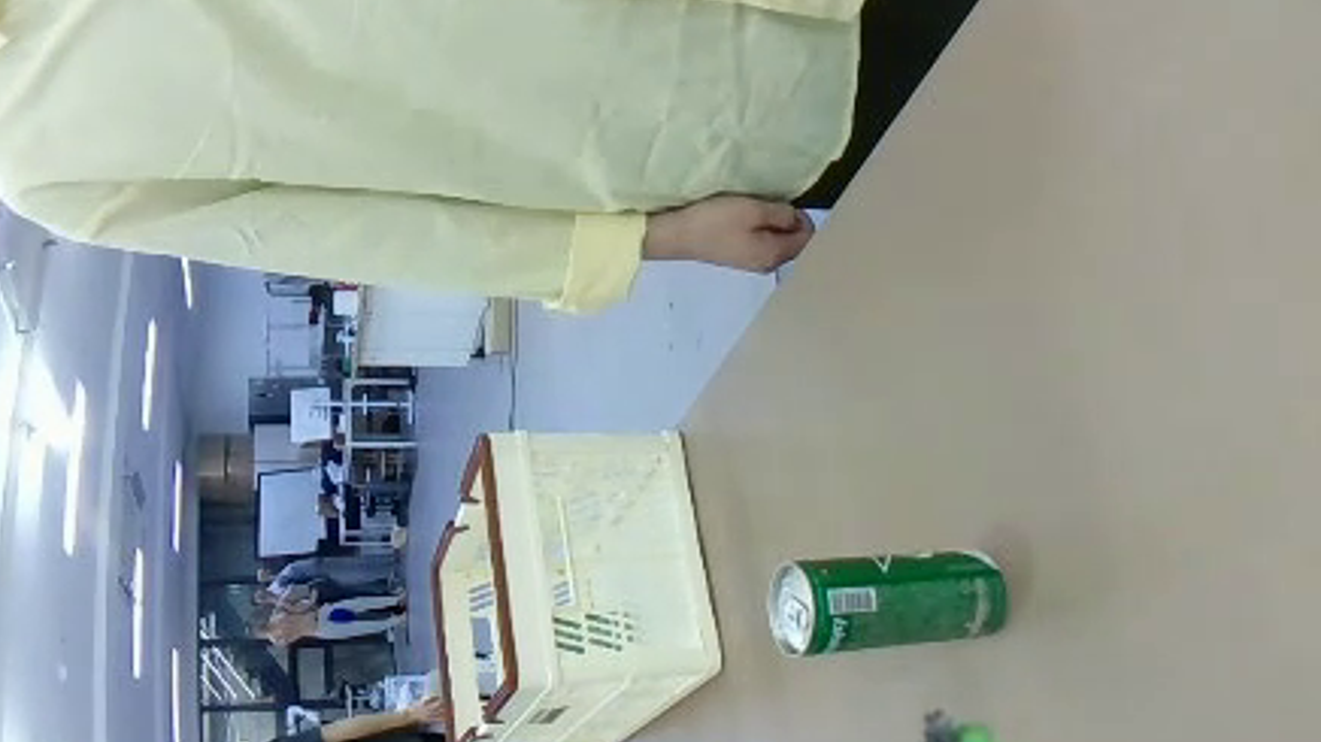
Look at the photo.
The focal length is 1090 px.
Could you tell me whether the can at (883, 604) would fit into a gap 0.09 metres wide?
Yes

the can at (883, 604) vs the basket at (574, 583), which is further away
The basket

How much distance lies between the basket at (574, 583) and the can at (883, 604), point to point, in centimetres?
45.7 centimetres

